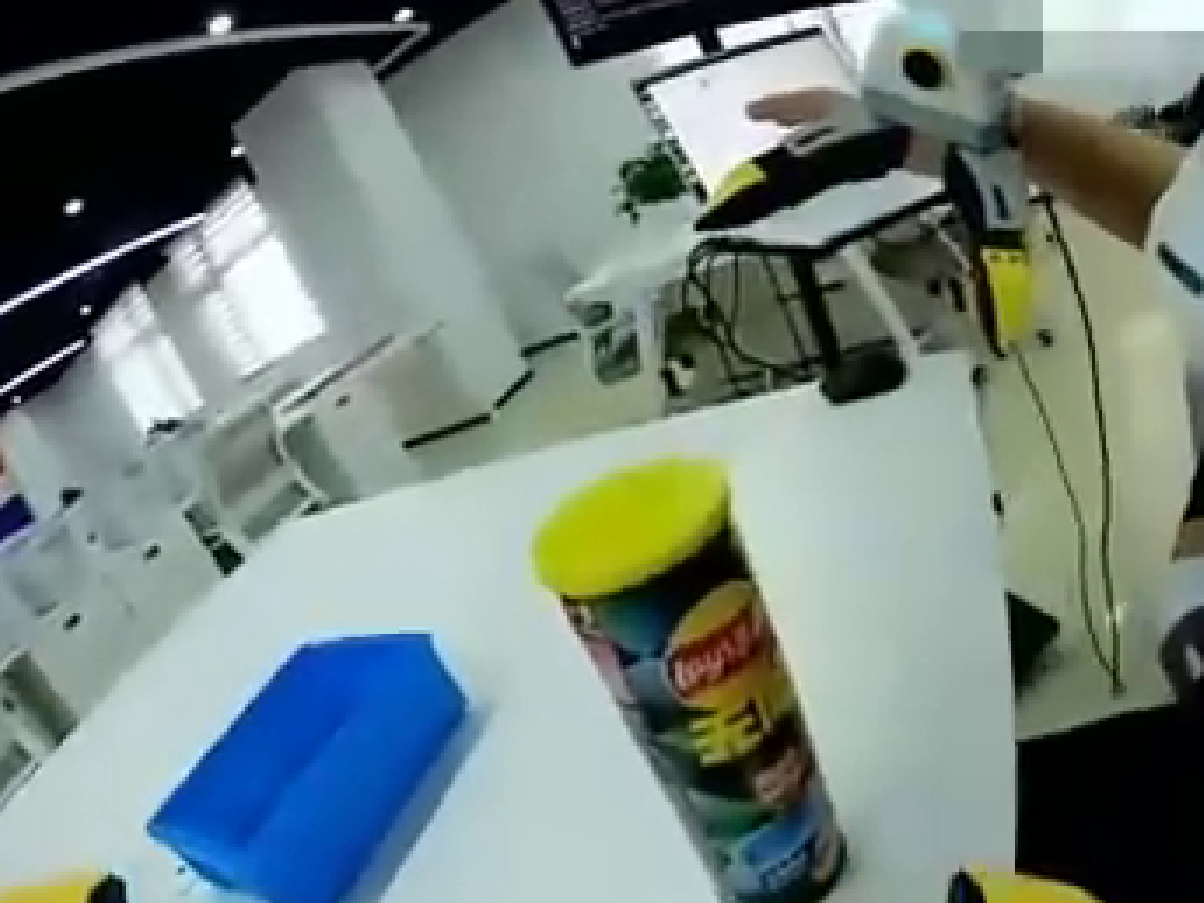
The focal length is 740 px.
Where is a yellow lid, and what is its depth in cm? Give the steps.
Position in the image: (631, 523)
Opposite edges: (535, 572), (726, 477)
Size in pixels = √((726 - 535)² + (572 - 477)²) = 213 px
Physical size ≈ 7.0 cm
Distance = focal length × physical size / size in pixels = 740 × 7.0 / 213 = 24.3 cm
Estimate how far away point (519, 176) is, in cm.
483.2
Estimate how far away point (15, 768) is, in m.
1.852
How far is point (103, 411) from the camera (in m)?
5.787
